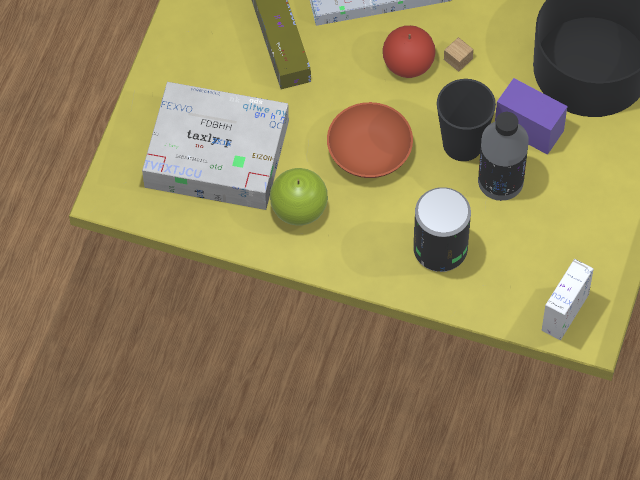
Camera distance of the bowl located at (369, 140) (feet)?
12.1

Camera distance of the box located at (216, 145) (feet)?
12.0

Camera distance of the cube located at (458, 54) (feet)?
12.2

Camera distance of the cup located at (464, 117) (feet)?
12.1

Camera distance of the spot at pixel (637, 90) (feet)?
12.1

